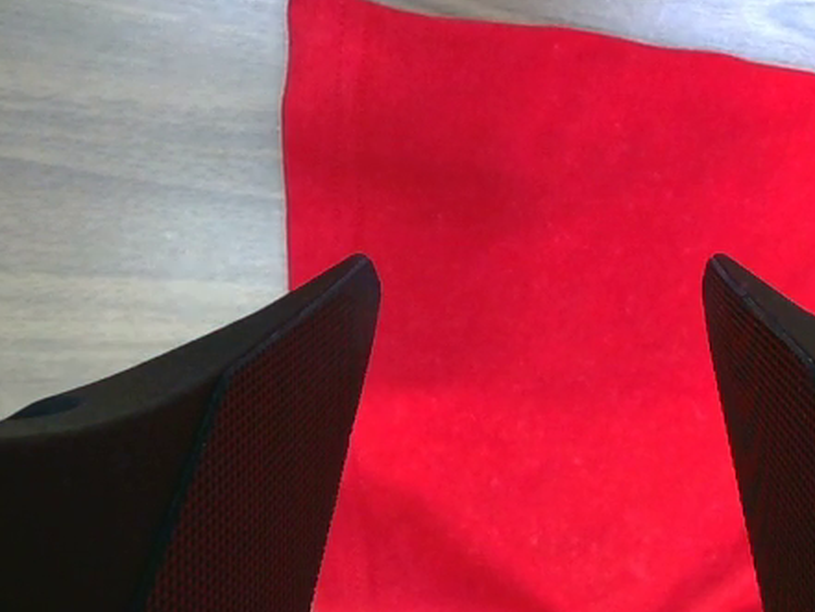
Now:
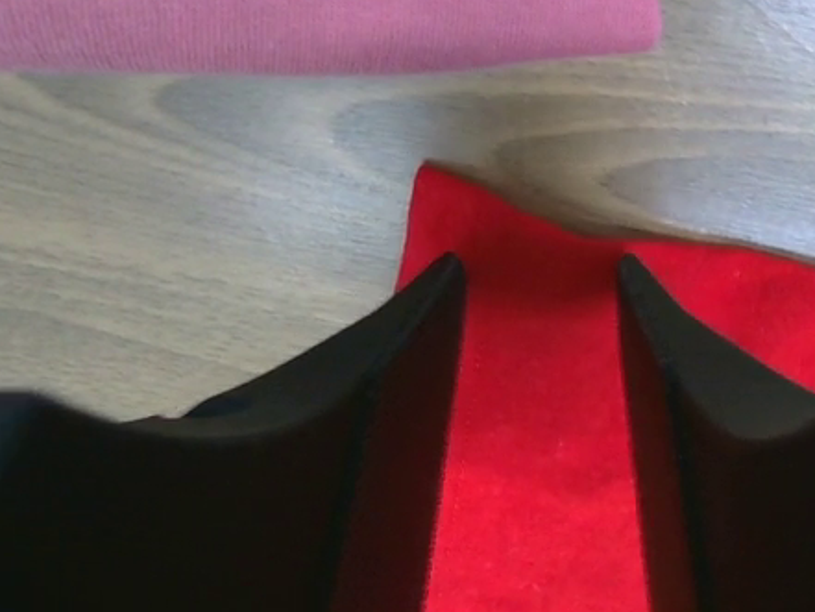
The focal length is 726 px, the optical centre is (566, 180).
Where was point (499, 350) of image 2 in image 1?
[378, 138]
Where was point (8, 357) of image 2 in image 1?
out of view
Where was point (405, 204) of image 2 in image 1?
[285, 15]
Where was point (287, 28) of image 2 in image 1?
out of view
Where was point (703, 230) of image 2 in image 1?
[526, 15]
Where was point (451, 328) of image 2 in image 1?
on the gripper
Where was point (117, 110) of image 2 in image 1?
out of view
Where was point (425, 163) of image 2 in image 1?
out of view
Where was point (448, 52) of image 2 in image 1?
out of view
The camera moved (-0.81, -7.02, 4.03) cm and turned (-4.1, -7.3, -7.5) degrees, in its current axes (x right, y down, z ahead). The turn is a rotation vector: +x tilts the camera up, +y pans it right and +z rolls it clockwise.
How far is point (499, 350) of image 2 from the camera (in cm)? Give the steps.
In image 1: (378, 138)
Lens distortion: small
With the camera's turn undone = (378, 138) rotated by (4.1, 7.3, 7.5) degrees = (483, 69)
Disparity in y = 69 − 350 = -281 px
Pixels from centre = 69 − 180 = -111 px
Depth = (focal length × move down − pixels from centre × move ahead) ÷ disparity = (726 × (-7.02) − (-111) × 4.03) ÷ (-281) = (-5096.52 − (-447.33)) ÷ (-281) = -4649.19 ÷ (-281) = 16.5 cm
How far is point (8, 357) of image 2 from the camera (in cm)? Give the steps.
In image 1: out of view, so can't triangulate
Depth by eye ≈ 16.5 cm
